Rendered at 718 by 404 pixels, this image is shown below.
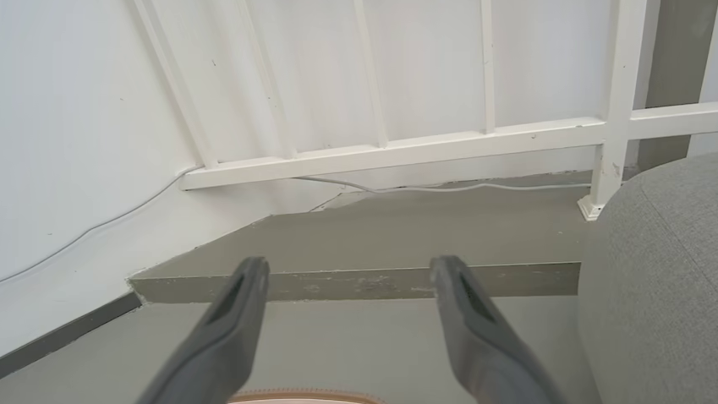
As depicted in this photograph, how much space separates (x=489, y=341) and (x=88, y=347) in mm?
1007

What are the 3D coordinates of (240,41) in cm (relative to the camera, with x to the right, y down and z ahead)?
(-25.1, -34.5, 89.9)

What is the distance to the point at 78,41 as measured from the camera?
0.741 meters

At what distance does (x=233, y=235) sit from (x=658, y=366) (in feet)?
2.906

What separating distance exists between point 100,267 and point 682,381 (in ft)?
3.268

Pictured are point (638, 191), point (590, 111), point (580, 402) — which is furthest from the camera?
point (590, 111)

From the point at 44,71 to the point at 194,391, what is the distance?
89.1cm

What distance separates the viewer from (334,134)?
105.9 centimetres

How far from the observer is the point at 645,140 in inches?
34.45

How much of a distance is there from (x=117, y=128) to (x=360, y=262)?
56.0cm

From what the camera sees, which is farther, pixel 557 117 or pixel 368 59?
pixel 557 117

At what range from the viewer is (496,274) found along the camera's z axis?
725 mm

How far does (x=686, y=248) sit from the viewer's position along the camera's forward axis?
0.334m

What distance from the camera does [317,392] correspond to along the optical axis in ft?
1.549

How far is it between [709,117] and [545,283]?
0.363 m

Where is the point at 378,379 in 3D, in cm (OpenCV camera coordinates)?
(3.4, 28.1, 63.6)

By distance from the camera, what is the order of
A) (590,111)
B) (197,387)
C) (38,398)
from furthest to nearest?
(590,111)
(38,398)
(197,387)

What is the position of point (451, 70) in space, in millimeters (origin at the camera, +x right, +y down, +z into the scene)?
(209, -293, 952)

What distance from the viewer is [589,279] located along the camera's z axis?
0.481 metres

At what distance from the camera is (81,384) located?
29.24 inches

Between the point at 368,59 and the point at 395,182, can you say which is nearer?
the point at 368,59

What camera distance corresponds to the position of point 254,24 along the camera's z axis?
73.5cm

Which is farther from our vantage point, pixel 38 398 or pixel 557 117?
pixel 557 117
